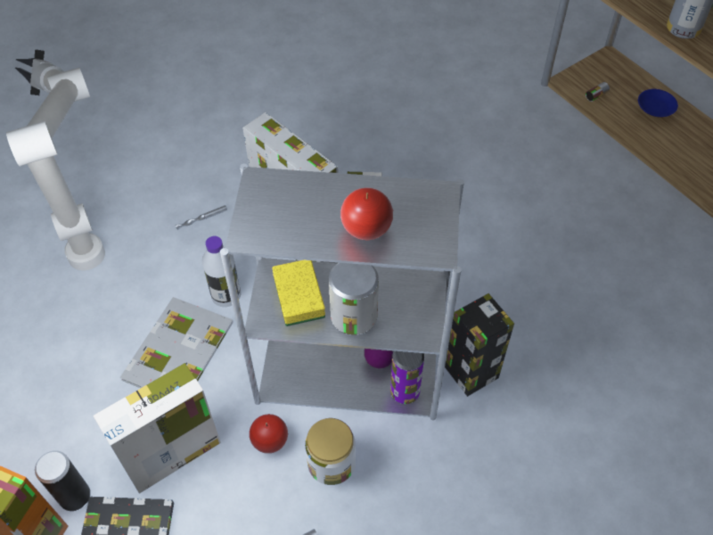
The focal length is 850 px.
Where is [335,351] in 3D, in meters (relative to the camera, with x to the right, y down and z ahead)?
(-0.039, 0.156, 1.566)

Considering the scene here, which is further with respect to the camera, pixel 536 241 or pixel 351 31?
pixel 351 31

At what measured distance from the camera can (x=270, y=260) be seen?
4.618ft

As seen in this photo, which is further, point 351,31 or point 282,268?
point 351,31

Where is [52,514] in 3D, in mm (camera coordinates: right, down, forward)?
(-474, 385, 1319)

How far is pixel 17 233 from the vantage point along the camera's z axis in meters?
1.733

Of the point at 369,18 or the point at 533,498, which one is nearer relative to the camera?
the point at 533,498

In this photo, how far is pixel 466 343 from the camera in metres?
1.409

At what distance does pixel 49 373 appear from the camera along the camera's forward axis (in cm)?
154.8

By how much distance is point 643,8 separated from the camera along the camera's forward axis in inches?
65.77

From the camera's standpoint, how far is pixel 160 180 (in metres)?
1.813

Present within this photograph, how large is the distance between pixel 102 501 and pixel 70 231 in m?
0.505

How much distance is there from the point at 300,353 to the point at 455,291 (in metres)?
0.490

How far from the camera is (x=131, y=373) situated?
1.535 meters

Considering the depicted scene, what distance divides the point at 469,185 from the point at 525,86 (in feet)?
1.118

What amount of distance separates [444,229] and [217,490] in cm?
61.1

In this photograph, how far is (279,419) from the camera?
143.8 centimetres
